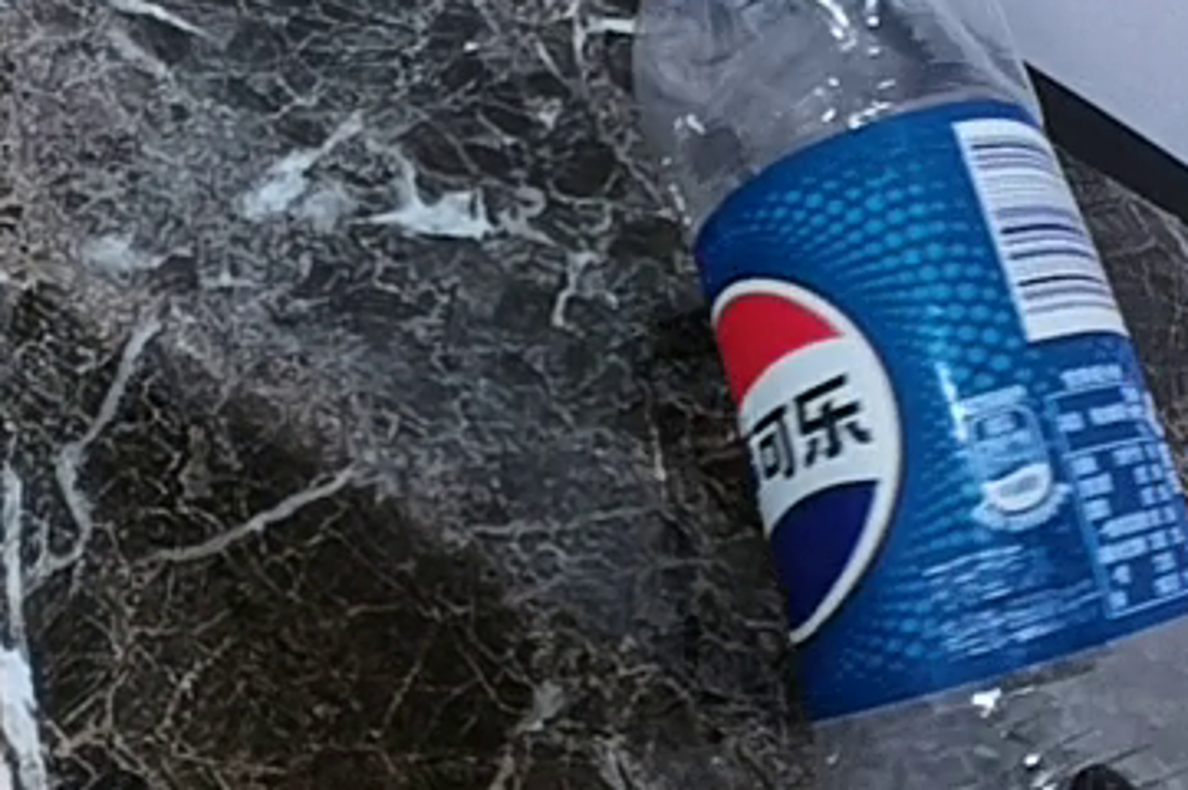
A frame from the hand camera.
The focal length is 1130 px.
Operator: Would the white barcode appear on the right or left if this photo were shown unmirrored?
Robot: right
Operator: Sliding a ruler held flat across the picture from its top edge downward, which of the Pepsi bottle at (995,574) or the white barcode does the ruler reach first?
Robot: the white barcode
Operator: Suppose two grippers wait at opposite side edges of the image. Which one, right or left, has the shorter reach to the Pepsi bottle at (995,574)?
Robot: right
Operator: If this photo were flipped horizontally, which side would the white barcode be on, left or right?
Robot: left
